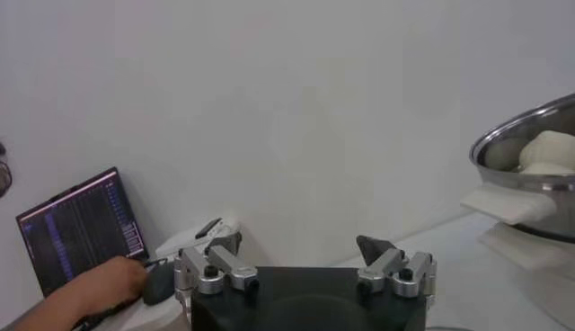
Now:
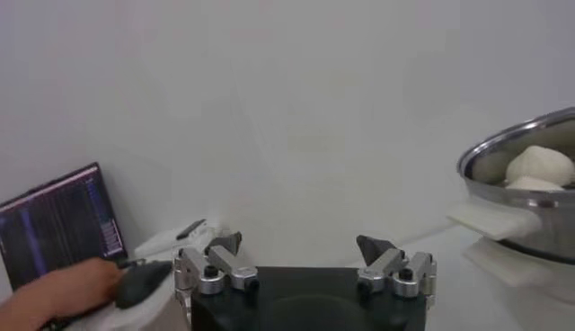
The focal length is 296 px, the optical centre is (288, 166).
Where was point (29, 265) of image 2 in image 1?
[57, 268]
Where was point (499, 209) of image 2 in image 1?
[514, 194]
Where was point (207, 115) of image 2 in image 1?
[219, 116]
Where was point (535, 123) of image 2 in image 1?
[548, 108]
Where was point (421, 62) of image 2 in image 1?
[429, 53]
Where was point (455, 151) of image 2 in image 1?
[467, 140]
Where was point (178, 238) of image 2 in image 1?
[197, 237]
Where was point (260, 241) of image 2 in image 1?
[276, 237]
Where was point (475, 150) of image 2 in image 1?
[487, 138]
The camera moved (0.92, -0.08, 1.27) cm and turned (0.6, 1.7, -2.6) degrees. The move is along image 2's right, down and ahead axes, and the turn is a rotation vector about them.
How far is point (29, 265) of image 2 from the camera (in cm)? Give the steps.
In image 1: (57, 268)
Lens distortion: small
Without the rotation = (57, 268) rotated by (-0.6, -1.7, 2.6) degrees = (37, 263)
Shift in x = 37 - 29 = 8 px, too small to triangulate
Depth by eye ~ 74.9 cm
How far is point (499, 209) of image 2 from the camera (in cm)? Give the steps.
In image 1: (514, 194)
Lens distortion: small
Without the rotation = (514, 194) rotated by (-0.6, -1.7, 2.6) degrees = (499, 206)
Shift in y = 206 - 209 = -3 px, too small to triangulate
Depth by eye ~ 30.9 cm
